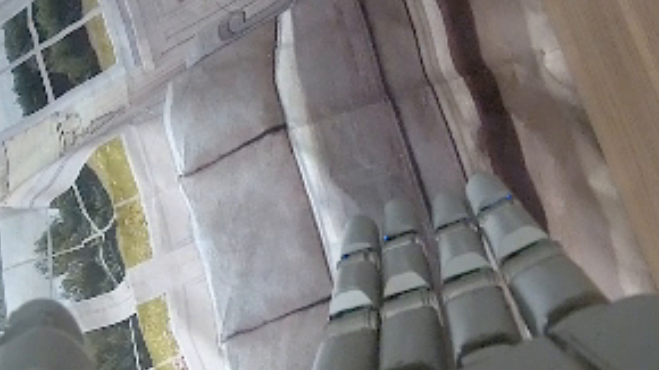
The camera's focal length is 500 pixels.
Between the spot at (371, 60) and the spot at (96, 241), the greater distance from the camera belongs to the spot at (96, 241).
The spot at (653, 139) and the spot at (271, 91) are 15.1 inches apart.
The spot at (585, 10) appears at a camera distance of 18.7 inches.
